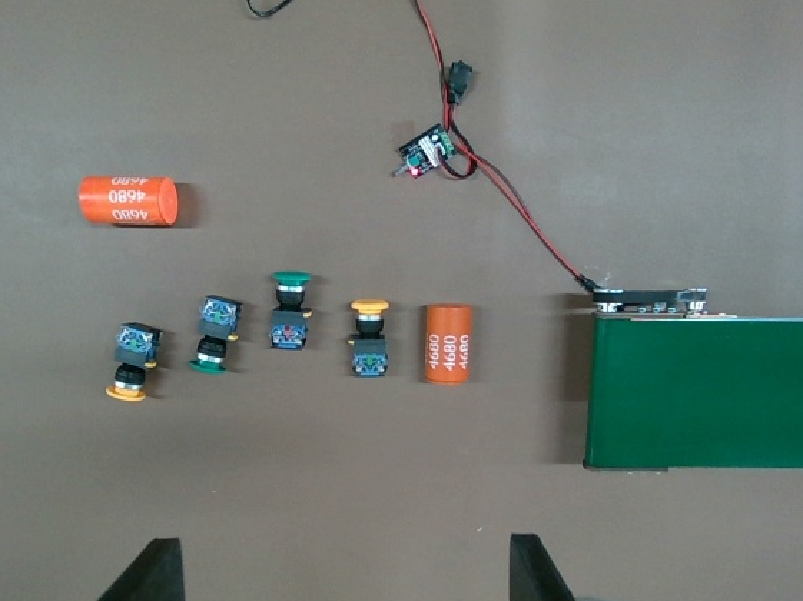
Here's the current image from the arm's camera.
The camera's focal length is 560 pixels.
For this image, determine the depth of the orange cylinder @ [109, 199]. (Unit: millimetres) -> About 529 millimetres.
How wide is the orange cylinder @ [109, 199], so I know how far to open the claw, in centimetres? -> About 4.4 centimetres.
